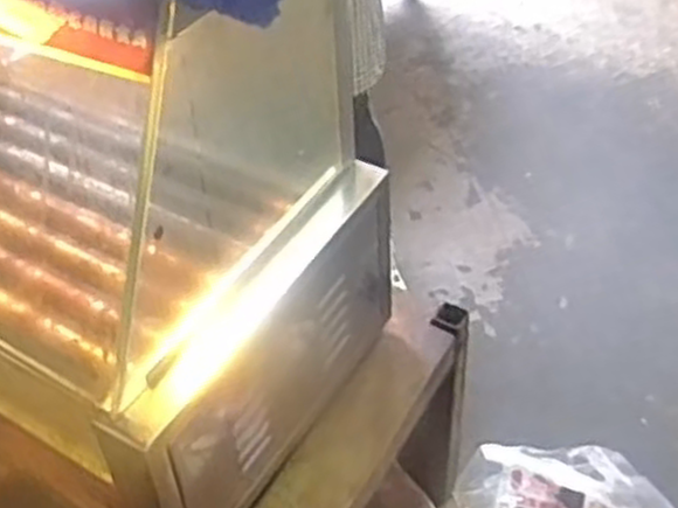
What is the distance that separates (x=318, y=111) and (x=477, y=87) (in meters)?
1.769

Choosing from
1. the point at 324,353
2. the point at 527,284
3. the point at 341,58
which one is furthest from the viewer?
the point at 527,284

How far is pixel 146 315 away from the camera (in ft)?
2.487

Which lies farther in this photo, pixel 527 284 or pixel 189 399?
pixel 527 284

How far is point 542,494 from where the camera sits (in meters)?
1.141

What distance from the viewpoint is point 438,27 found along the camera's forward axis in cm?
261.3

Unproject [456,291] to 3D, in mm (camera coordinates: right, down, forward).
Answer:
(244, 76, 1945)

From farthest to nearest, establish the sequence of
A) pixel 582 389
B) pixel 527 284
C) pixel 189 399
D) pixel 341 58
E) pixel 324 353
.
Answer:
pixel 527 284, pixel 582 389, pixel 324 353, pixel 341 58, pixel 189 399

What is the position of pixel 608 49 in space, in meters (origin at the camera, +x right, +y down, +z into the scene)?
(0.764, -0.584, 2.610)

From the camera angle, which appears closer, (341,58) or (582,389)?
(341,58)

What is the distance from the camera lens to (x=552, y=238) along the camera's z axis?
204.6 centimetres

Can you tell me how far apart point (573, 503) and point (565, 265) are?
908mm

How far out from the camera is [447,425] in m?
1.116

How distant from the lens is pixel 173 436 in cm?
64.2

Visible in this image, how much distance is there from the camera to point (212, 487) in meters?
0.724

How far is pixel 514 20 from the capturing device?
2688mm

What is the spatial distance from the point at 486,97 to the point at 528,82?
0.474 feet

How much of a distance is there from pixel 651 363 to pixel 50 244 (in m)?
1.345

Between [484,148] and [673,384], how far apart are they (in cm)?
76.0

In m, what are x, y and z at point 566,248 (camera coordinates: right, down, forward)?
(0.491, -0.016, 2.022)

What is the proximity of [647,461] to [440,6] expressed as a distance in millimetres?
1512

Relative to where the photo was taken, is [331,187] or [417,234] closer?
[331,187]

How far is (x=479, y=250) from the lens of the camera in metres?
2.036
